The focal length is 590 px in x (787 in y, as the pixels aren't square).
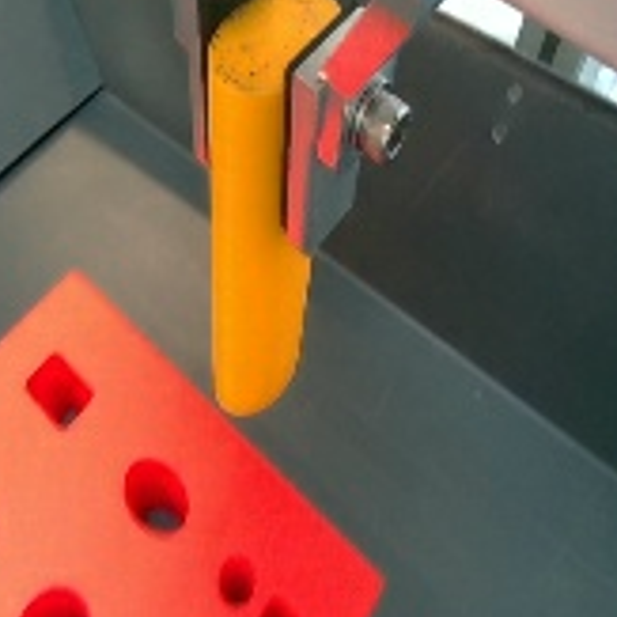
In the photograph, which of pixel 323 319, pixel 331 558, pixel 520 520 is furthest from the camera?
pixel 323 319

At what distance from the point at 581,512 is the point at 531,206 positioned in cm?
14.3

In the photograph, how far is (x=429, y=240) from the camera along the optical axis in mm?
401

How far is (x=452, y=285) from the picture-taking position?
1.329 ft

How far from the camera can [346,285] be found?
1.435ft

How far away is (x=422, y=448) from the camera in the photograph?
0.385m

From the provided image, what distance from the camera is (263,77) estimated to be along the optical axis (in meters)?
0.125

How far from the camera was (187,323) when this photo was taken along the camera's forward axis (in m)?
0.405

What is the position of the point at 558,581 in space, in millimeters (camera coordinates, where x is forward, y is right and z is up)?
(356, 142, -117)

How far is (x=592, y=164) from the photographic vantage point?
1.102ft

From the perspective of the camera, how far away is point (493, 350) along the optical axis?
407 millimetres

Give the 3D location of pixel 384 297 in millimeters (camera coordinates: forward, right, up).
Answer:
(436, 53, 6)

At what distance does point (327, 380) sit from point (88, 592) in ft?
0.605

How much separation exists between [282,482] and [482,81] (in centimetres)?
20.5

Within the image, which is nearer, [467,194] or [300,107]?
[300,107]

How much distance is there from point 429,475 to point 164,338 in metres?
0.184

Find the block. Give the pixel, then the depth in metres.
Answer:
(70, 569), 0.274 metres

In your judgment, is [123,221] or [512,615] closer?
[512,615]
